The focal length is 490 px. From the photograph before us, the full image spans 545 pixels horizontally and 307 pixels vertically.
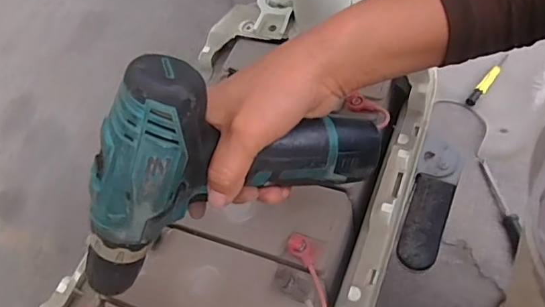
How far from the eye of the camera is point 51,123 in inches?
30.50

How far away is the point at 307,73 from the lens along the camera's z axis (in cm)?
30.1

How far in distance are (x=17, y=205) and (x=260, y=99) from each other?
1.800 feet

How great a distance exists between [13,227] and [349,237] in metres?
0.493

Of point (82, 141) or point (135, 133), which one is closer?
point (135, 133)

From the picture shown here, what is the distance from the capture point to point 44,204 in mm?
717

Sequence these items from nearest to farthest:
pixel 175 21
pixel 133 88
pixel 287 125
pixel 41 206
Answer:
pixel 133 88 < pixel 287 125 < pixel 41 206 < pixel 175 21

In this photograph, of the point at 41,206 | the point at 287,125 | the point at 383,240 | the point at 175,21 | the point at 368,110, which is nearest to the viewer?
the point at 287,125

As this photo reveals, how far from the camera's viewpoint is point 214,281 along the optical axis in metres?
0.402

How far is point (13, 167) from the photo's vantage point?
0.716 m

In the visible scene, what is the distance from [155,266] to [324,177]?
17.6 centimetres

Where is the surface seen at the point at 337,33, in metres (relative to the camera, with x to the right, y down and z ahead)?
(0.041, -0.075, 0.306)

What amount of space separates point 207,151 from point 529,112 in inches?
27.50

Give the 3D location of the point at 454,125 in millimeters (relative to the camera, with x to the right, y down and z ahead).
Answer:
(301, -47, 811)

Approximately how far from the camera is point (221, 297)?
395mm

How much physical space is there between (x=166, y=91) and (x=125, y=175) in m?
0.059

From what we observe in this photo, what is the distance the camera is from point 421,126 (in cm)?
47.9

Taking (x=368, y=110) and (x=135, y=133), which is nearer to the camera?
(x=135, y=133)

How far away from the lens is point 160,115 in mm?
268

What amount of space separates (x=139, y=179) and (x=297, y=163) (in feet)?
0.338

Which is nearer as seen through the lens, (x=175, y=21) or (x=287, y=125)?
(x=287, y=125)

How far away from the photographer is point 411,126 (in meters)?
0.482

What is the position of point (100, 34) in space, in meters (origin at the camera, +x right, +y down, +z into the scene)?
(-0.312, -0.216, 0.887)
